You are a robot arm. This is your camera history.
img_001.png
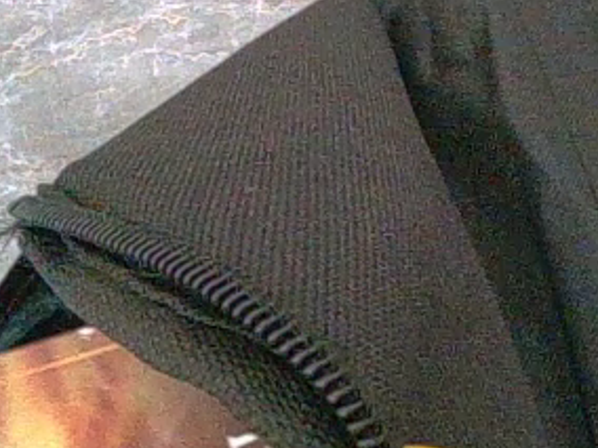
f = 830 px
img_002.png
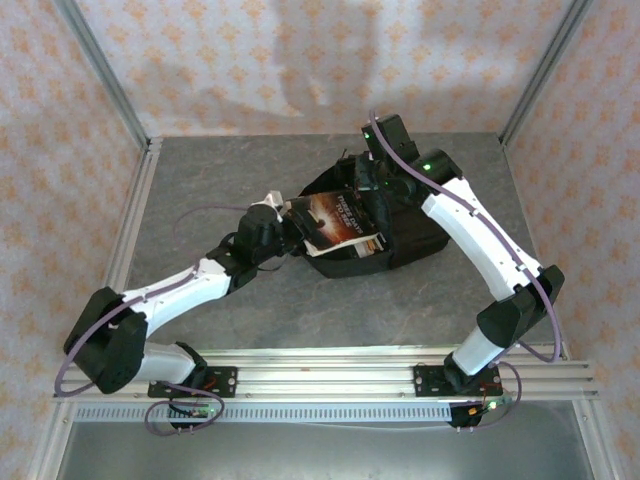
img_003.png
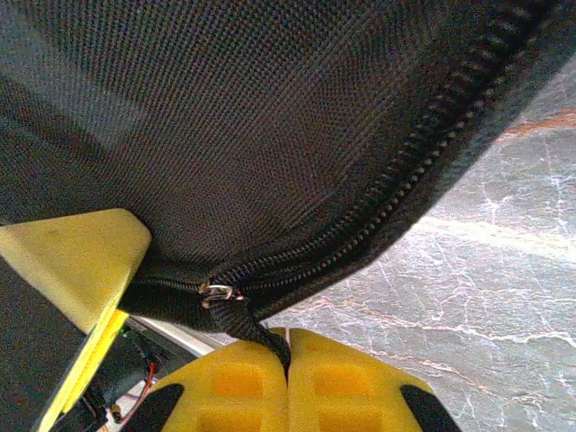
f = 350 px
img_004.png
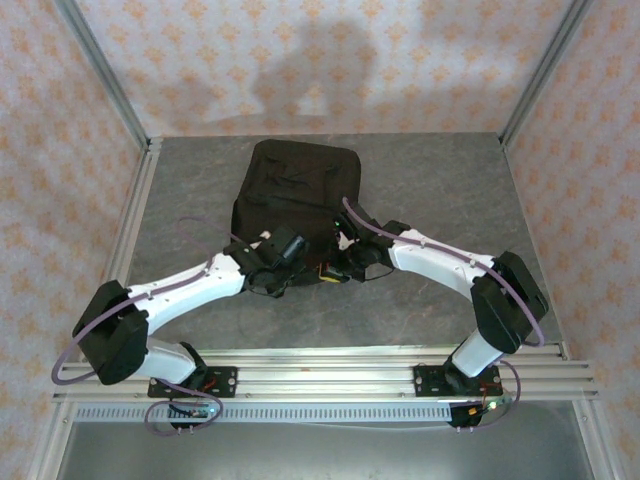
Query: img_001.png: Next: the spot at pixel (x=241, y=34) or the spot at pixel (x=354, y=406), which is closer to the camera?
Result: the spot at pixel (x=354, y=406)
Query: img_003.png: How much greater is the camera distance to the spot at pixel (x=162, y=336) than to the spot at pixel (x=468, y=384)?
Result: 20.4 centimeters
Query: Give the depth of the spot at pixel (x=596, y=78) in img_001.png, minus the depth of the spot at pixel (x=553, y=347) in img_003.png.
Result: 15.5 centimeters
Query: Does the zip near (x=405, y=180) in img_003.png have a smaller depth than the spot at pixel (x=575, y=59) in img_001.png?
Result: yes
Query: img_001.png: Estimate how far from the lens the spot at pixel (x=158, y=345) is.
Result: 9.3 centimeters
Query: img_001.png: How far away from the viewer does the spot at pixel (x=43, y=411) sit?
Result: 21.9 centimeters
